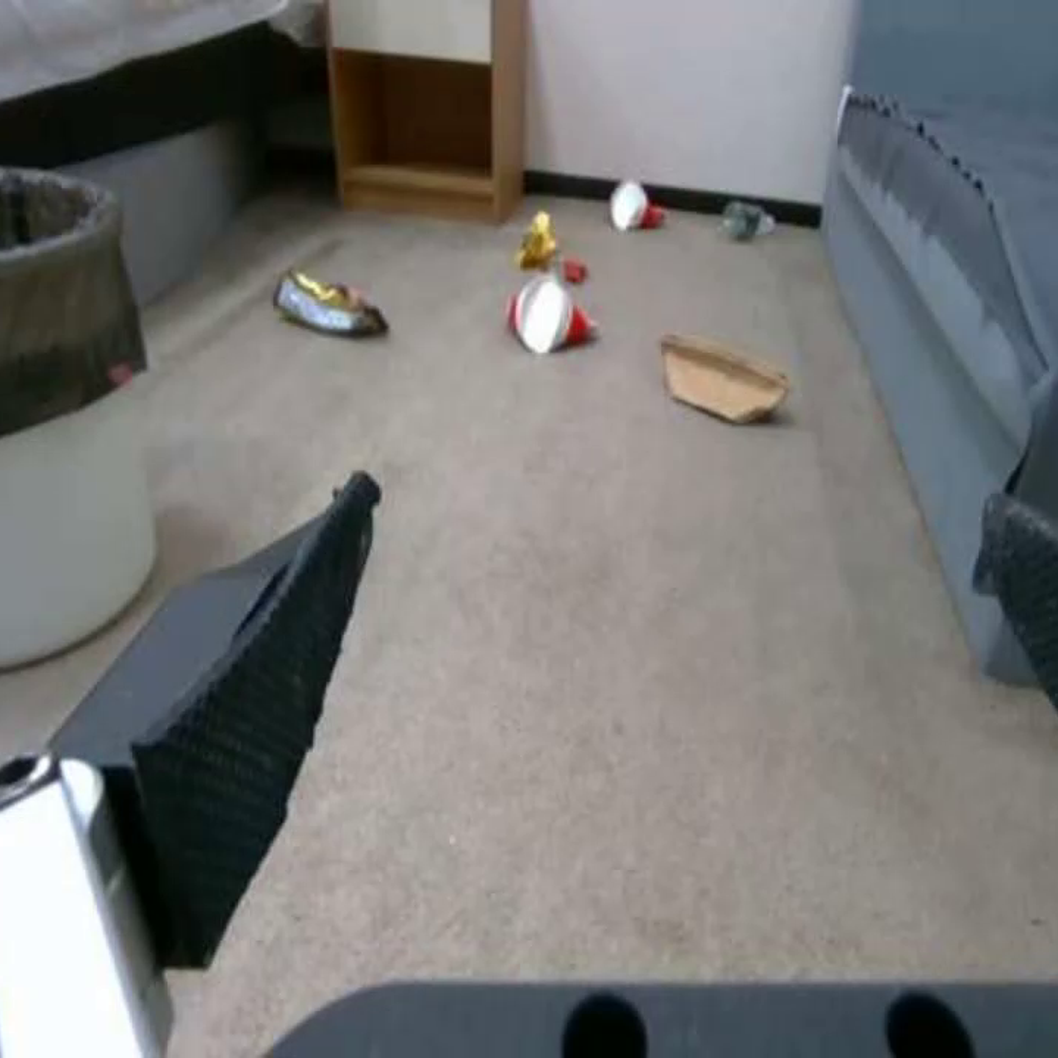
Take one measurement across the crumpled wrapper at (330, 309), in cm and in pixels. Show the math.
Actual size ≈ 19.5 cm
Opposite edges: (273, 290), (386, 328)
Size in pixels = √((386 − 273)² + (328 − 290)²) = 119 px
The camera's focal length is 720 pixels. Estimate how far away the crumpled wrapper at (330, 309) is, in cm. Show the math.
Distance = focal length × actual size ÷ size in pixels = 720 × 19.5 ÷ 119 = 118.0 cm
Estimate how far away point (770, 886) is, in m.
0.484
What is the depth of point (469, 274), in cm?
141.8
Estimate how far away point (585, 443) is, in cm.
94.3
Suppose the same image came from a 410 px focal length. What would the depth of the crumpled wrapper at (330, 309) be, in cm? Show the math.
Distance = focal length × actual size ÷ size in pixels = 410 × 19.5 ÷ 119 = 67.2 cm
